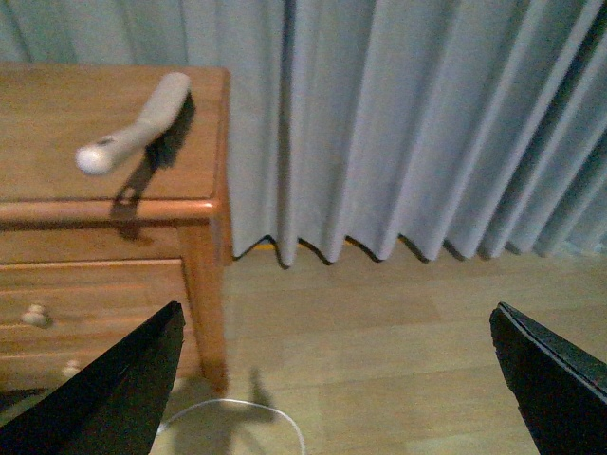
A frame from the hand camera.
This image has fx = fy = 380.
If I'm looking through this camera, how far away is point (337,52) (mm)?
Approx. 719 millimetres
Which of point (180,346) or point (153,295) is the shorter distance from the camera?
Point (180,346)
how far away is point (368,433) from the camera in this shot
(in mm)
Approx. 745 millimetres
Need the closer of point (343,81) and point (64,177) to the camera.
Point (64,177)
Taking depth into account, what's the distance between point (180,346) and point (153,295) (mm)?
Approx. 456 millimetres
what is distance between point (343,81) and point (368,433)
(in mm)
Approx. 703 millimetres
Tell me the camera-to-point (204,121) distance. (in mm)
Approx. 543 millimetres
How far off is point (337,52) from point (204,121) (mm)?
Approx. 328 millimetres
